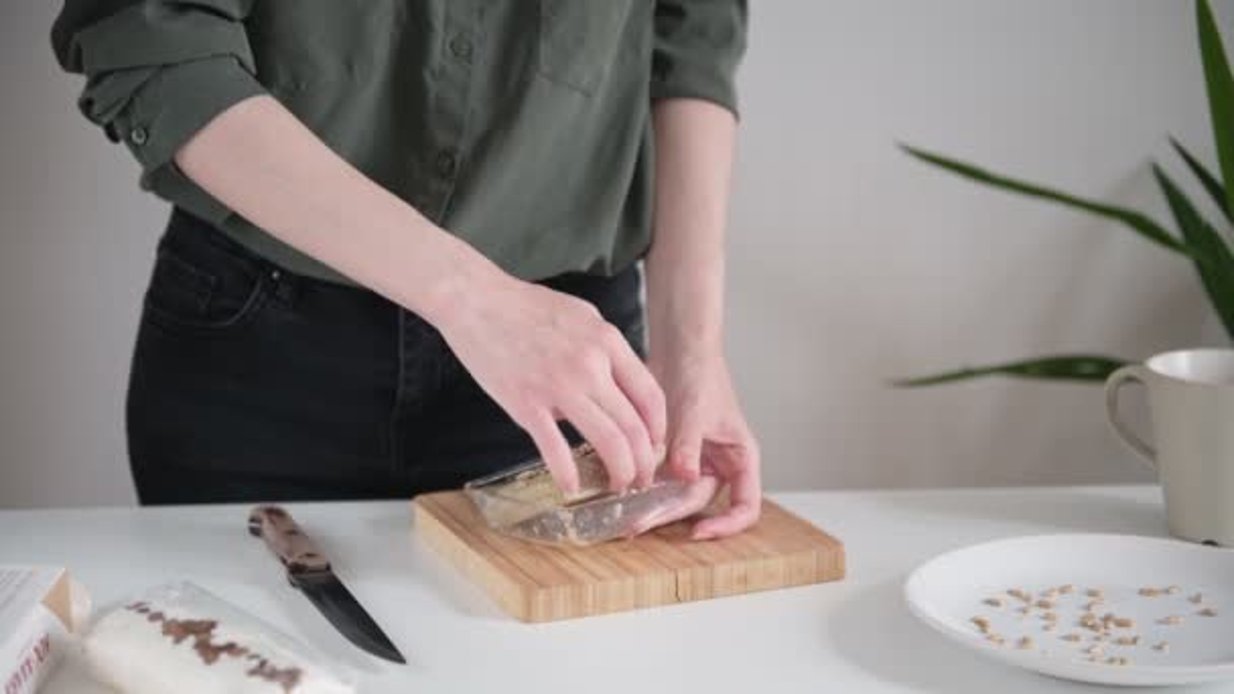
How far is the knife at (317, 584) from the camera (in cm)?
92.5
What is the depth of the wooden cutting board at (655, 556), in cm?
93.6
